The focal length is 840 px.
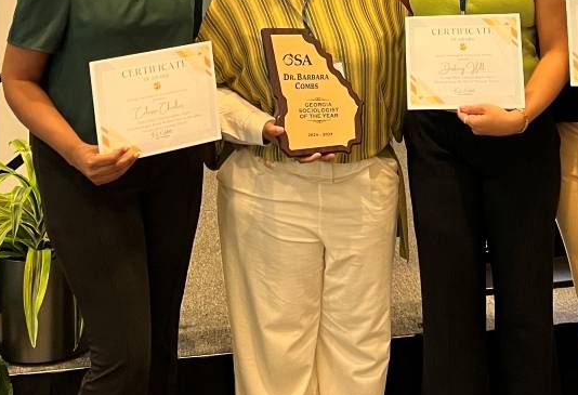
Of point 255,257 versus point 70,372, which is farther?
point 70,372

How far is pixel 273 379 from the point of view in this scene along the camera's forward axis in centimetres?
175

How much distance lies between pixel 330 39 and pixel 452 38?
0.77ft

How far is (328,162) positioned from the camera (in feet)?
5.42

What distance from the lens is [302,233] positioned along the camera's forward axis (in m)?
1.67

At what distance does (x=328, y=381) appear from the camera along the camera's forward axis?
1781 mm

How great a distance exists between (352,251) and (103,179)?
19.8 inches

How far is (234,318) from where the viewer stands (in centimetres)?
176

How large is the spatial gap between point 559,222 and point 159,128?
2.83ft

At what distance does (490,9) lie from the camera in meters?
1.56

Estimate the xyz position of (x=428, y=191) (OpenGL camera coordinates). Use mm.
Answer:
(275, 13, -1646)

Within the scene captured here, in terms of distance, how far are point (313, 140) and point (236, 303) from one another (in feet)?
1.32

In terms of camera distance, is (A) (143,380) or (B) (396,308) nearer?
(A) (143,380)

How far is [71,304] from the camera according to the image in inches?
80.9

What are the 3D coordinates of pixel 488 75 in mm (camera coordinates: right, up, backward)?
(371, 227, -1527)

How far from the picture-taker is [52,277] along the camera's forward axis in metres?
2.05

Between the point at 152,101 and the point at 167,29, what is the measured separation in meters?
0.14

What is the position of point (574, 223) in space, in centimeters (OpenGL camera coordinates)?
(59, -5, -169)

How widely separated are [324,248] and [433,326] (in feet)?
0.90

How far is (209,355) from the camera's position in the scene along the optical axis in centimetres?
202

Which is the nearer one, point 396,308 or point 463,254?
point 463,254
